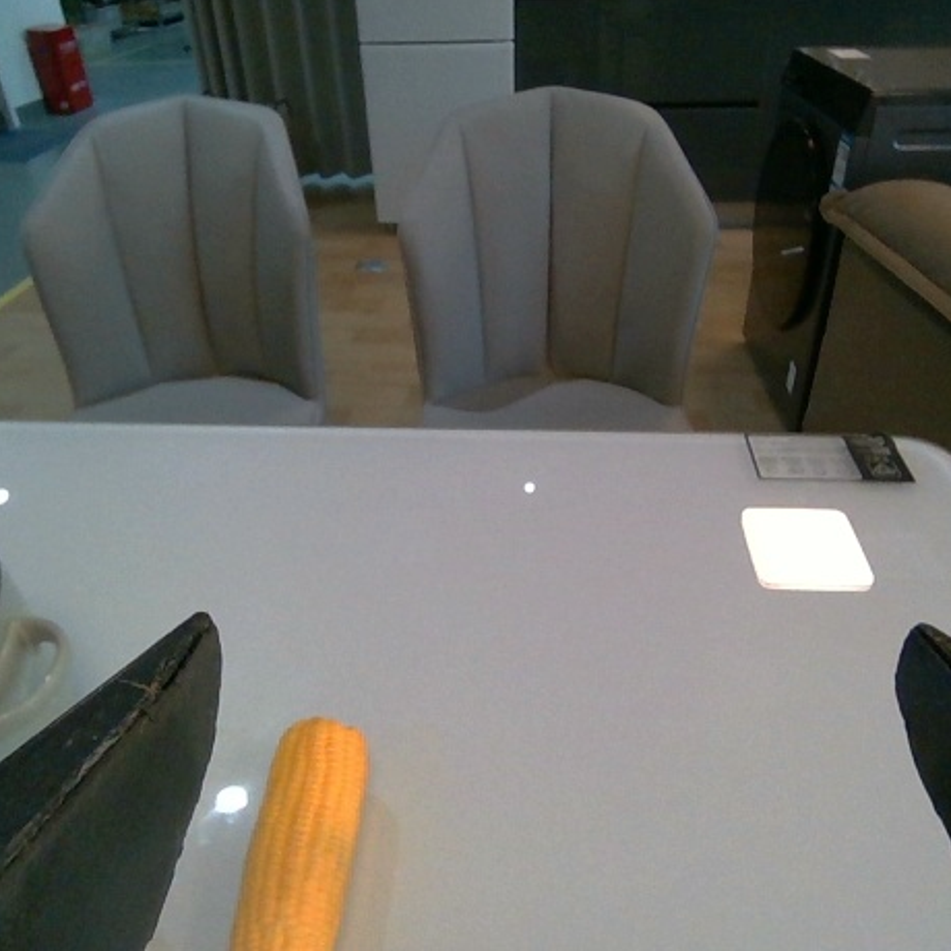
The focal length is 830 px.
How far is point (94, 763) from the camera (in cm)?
7.3
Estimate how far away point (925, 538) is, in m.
0.672
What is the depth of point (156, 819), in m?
0.084
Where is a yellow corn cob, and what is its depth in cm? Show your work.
Location: (298, 856)
Endpoints: (256, 829), (353, 848)
Span in the image = √((353 − 256)² + (848 − 829)²) = 99 px
Physical span ≈ 4.8 cm
Distance = focal length × physical span ÷ span in the image = 830 × 4.8 ÷ 99 = 40.2 cm
